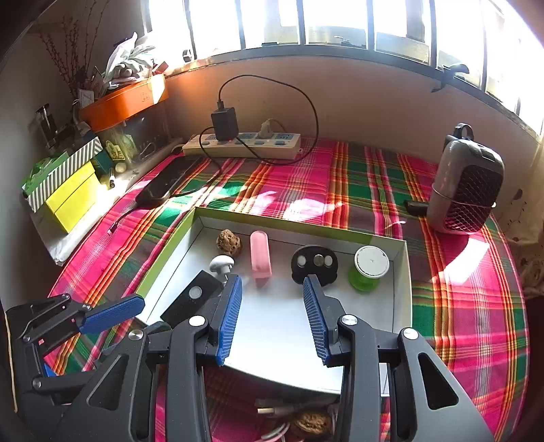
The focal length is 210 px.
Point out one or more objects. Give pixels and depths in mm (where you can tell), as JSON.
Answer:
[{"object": "small grey heater", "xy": [466, 190]}, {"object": "white knob", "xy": [222, 264], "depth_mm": 198}, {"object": "black disc", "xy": [315, 264], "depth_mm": 186}, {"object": "charger", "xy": [225, 124], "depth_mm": 381}, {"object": "walnut", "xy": [230, 241], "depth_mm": 211}, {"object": "pink case", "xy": [260, 253], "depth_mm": 201}]

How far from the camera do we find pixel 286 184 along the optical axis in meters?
0.321

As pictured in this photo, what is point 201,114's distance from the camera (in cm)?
48.6

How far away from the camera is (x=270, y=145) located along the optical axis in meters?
0.371

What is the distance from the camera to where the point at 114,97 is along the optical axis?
291 millimetres

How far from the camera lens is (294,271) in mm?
193

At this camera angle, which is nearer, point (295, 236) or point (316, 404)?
point (316, 404)

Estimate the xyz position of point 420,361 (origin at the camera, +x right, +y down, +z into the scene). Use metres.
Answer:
(0.056, 0.050, 0.051)

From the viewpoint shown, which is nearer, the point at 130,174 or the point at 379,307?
the point at 379,307

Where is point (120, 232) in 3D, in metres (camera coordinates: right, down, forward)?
(-0.247, 0.006, 0.281)

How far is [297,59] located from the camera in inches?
12.85

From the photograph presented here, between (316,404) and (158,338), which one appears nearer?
(158,338)

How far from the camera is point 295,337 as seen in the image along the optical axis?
16.5 cm

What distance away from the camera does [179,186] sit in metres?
0.346

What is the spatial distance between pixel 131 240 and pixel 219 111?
298 mm

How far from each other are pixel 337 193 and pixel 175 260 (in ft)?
0.783

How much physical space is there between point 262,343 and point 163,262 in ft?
0.425

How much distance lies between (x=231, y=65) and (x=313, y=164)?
314 mm
